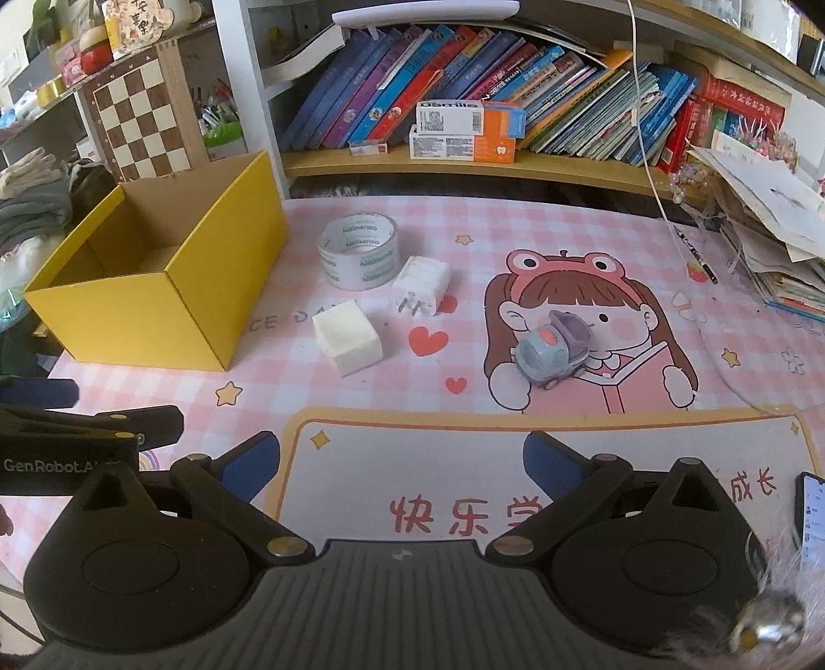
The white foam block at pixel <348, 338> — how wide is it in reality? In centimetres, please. Around 4.5cm
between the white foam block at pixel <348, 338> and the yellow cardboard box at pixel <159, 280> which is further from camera The white foam block
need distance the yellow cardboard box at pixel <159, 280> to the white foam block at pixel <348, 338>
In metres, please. Around 0.152m
